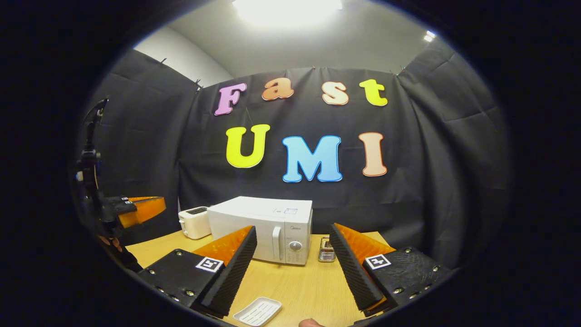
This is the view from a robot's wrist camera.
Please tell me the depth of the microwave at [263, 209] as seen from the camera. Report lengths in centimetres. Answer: Around 56.0 centimetres.
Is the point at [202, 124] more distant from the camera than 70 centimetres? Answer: yes
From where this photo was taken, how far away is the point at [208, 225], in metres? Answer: 0.634 metres or so.
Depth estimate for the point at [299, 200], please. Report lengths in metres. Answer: Looks like 0.727 metres.
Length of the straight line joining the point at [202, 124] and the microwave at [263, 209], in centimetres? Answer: Best guess: 96.7 centimetres.
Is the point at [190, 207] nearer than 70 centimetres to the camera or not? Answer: no
